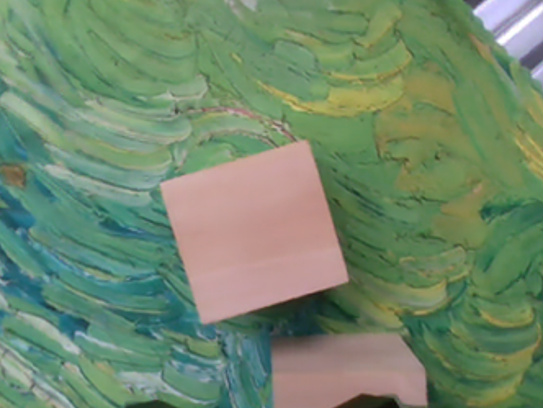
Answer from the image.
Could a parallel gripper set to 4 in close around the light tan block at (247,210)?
yes

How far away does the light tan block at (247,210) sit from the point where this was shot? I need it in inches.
11.2

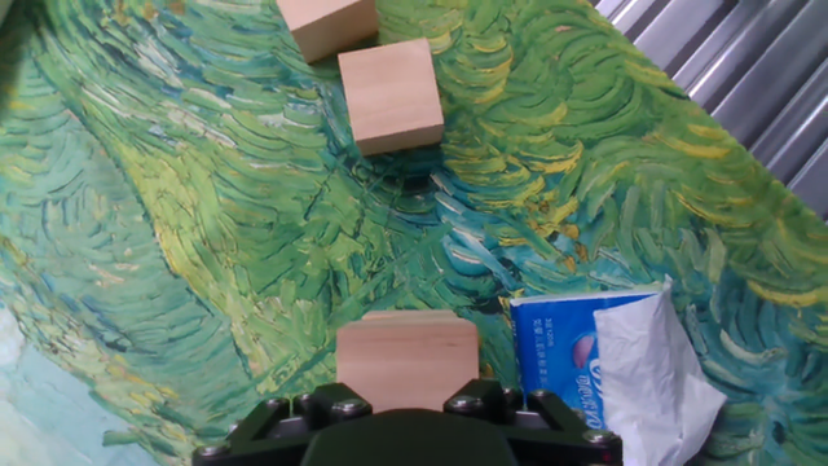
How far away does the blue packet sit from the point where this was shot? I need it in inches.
15.0

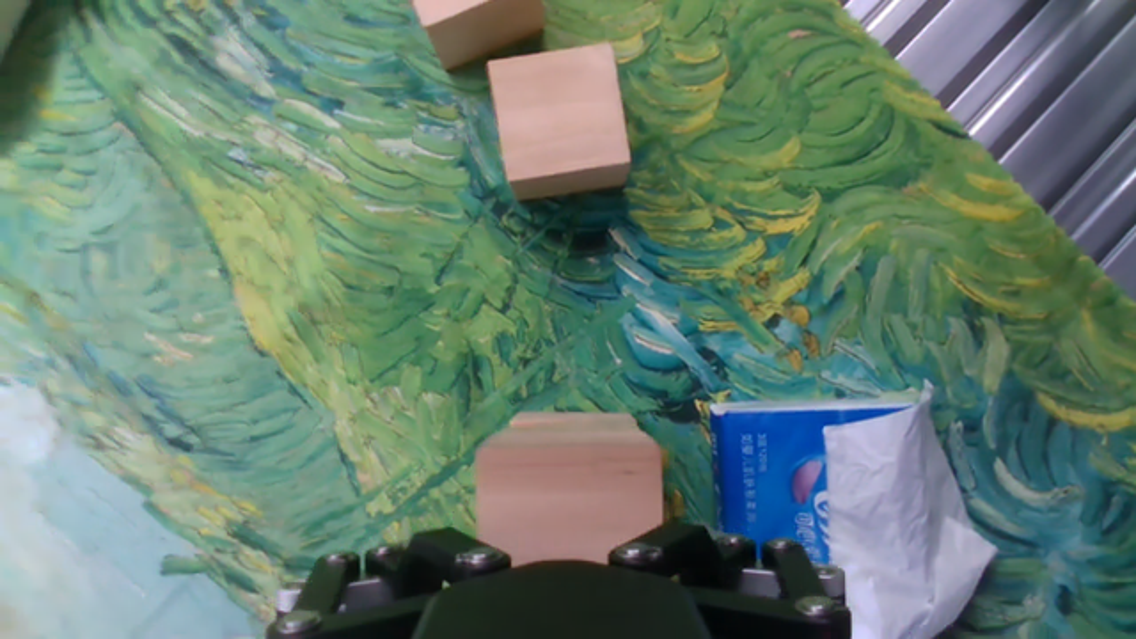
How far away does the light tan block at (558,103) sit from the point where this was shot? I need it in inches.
15.1

